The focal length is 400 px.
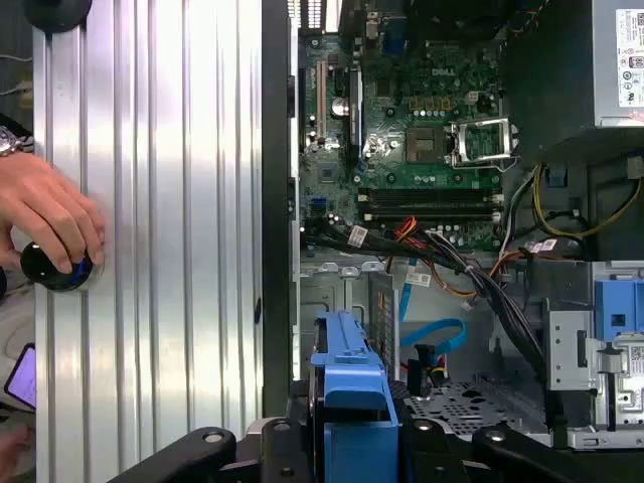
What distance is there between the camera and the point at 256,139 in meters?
0.47

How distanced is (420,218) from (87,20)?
0.45 metres

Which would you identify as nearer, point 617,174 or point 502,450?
point 502,450

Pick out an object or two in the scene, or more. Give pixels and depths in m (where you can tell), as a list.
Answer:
- black knob [52, 272]: 0.408 m
- grey perforated cage [455, 399]: 0.401 m
- blue flat cable [458, 339]

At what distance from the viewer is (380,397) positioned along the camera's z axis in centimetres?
11.3

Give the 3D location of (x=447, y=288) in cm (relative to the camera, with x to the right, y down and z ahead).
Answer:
(14.1, 4.7, 44.2)

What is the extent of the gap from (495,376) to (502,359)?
22 millimetres

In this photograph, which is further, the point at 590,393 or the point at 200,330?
the point at 200,330

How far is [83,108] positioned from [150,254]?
189mm

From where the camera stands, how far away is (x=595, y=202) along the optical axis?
0.46 meters

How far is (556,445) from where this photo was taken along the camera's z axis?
0.30m

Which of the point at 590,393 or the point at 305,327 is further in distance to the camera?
the point at 305,327

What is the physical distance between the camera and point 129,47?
0.46m

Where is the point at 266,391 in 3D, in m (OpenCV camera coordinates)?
(-0.038, 0.105, 0.286)

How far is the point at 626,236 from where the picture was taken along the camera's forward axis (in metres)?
0.41

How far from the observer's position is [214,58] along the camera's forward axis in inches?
18.38

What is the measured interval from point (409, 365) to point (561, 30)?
1.064 feet

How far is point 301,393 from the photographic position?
0.14 m
